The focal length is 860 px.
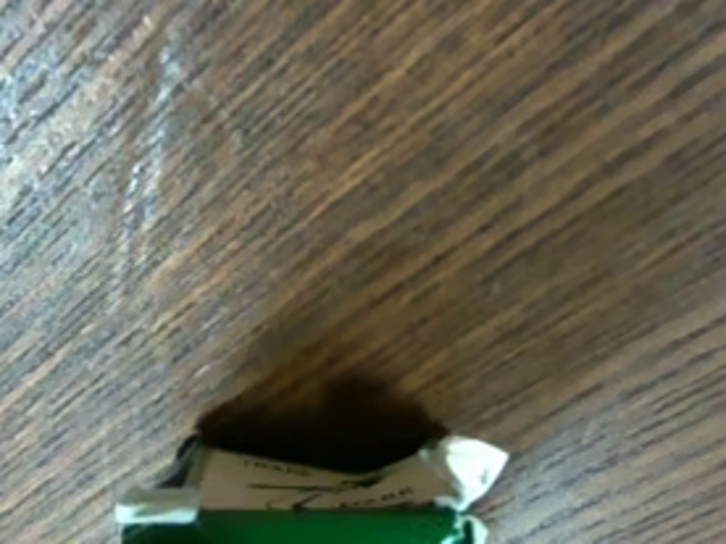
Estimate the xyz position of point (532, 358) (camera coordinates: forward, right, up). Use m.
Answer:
(0.078, 0.015, -0.008)

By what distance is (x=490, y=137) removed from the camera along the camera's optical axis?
2.61 inches

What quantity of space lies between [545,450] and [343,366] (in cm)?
2.2

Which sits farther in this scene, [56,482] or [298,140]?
[56,482]

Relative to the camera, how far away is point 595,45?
6.2 cm

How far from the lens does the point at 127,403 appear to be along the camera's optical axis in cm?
8.3

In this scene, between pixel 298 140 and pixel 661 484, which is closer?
pixel 298 140

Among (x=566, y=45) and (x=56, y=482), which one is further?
(x=56, y=482)

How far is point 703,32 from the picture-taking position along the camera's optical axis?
6.2 centimetres

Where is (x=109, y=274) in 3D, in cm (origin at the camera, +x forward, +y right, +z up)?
(7.4, -2.2, 0.0)

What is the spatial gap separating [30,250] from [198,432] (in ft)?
0.081

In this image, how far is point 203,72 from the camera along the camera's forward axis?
64mm

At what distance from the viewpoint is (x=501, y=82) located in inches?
2.51

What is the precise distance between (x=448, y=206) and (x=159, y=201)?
24 mm

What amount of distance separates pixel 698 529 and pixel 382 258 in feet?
0.155

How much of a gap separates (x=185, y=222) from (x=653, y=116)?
0.038 meters

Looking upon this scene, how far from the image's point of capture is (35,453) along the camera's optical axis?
8.7cm

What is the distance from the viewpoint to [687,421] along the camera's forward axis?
8.2cm

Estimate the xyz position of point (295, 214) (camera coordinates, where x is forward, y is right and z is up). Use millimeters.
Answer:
(71, -6, 5)

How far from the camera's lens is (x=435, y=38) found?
0.062 m

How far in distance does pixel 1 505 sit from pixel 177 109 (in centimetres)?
5.3
